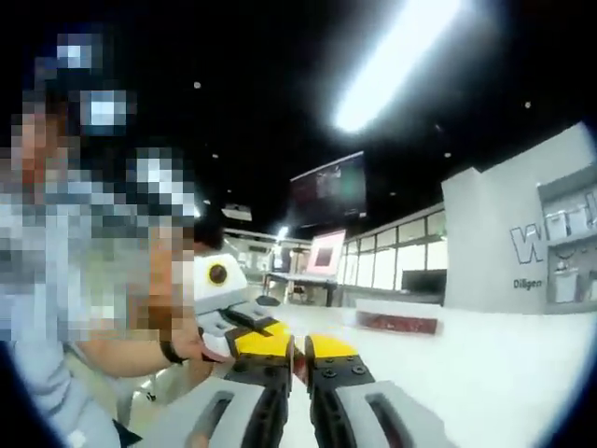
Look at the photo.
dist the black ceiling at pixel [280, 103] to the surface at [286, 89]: 218 mm
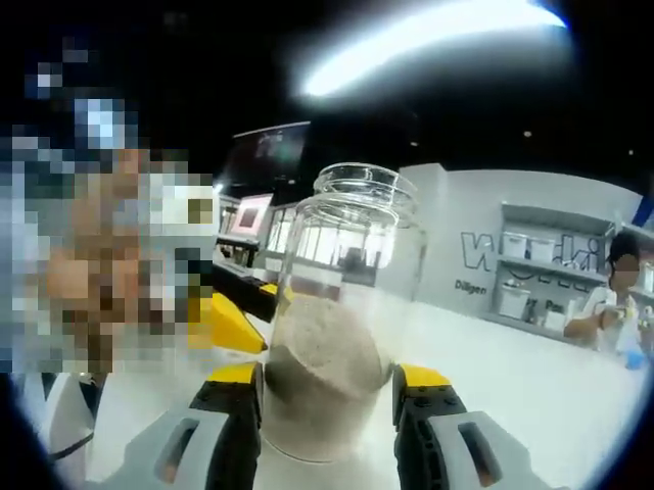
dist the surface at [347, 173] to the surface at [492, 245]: 2801 mm
